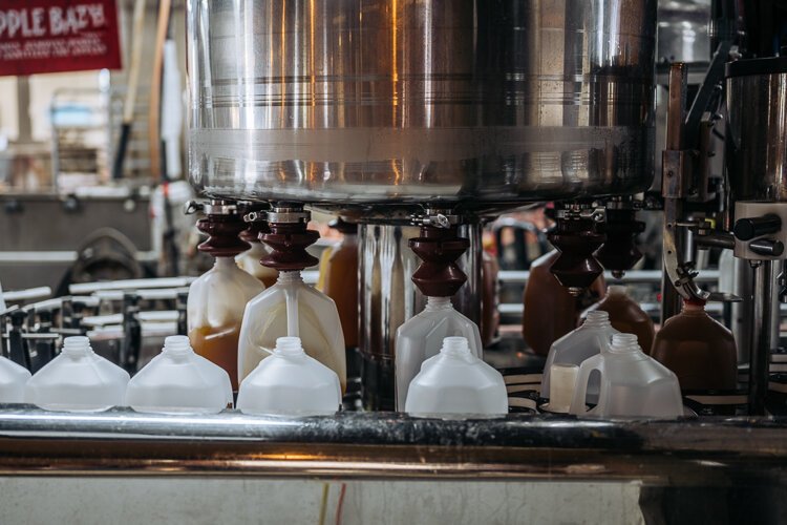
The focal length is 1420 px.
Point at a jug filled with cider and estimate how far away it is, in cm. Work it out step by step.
Pixel: (697, 350)
Endpoints: (671, 317), (730, 389)
Apparent span = √((730 − 671)² + (389 − 317)²) = 93 px
Physical span ≈ 14.7 cm
Distance from the camera = focal length × physical span / apparent span = 1420 × 14.7 / 93 = 224.5 cm
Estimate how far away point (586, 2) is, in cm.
199.5
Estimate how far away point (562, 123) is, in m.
2.000
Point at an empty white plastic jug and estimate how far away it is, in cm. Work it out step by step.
Pixel: (292, 322)
Endpoints: (243, 319), (341, 331)
Apparent span = √((341 − 243)² + (331 − 319)²) = 99 px
Physical span ≈ 14.9 cm
Distance from the camera = focal length × physical span / apparent span = 1420 × 14.9 / 99 = 213.7 cm
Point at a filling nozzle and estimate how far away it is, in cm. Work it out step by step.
Pixel: (576, 250)
Endpoints: (575, 208), (577, 295)
Apparent span = √((577 − 575)² + (295 − 208)²) = 87 px
Physical span ≈ 13.4 cm
Distance from the camera = focal length × physical span / apparent span = 1420 × 13.4 / 87 = 218.7 cm
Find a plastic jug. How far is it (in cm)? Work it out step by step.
Pixel: (220, 313)
Endpoints: (226, 257), (232, 387)
Apparent span = √((232 − 226)² + (387 − 257)²) = 130 px
Physical span ≈ 21.3 cm
Distance from the camera = focal length × physical span / apparent span = 1420 × 21.3 / 130 = 232.7 cm
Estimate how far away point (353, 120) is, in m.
1.965
